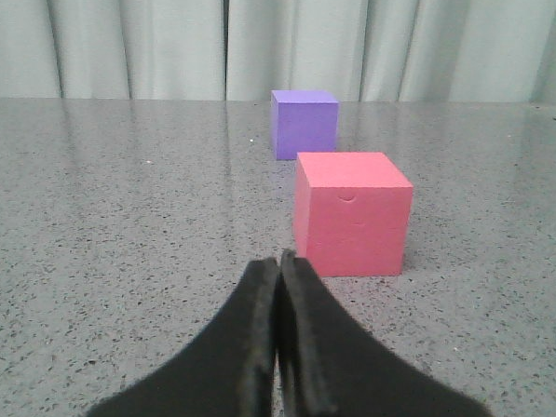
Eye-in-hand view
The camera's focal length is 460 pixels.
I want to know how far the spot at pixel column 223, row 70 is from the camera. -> 68.2 centimetres
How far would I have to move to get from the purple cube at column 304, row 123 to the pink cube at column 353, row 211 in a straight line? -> 20.6 centimetres
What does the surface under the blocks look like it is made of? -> Speckled stone, like granite
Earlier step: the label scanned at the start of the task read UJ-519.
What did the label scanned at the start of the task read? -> The label read UJ-519.
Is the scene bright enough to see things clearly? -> Yes, the scene is evenly lit and easy to see.
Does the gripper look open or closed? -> It looks closed
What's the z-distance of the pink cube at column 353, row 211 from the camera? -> 26.0 centimetres
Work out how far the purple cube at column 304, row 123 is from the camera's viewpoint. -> 44.6 centimetres
